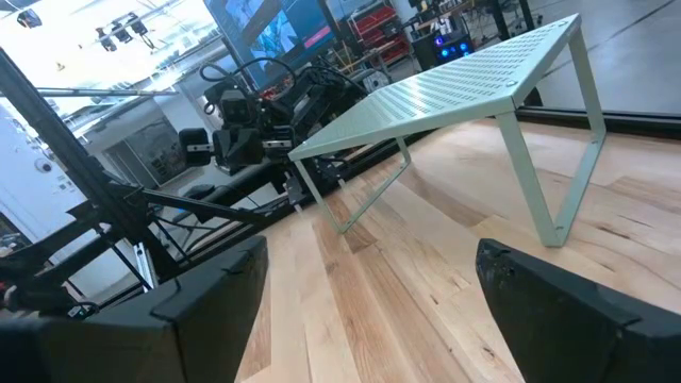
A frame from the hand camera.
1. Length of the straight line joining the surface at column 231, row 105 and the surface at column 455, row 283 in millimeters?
Approx. 478 mm.
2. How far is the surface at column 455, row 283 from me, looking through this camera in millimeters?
Approx. 343 mm.
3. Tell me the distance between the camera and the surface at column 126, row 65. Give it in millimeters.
Approx. 4343 mm.
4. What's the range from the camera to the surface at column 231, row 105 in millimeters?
Approx. 613 mm.
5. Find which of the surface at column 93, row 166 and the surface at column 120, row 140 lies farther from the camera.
The surface at column 120, row 140.
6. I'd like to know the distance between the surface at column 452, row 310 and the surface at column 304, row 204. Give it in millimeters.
Approx. 480 mm.
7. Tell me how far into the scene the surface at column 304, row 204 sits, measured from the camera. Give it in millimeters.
Approx. 752 mm.
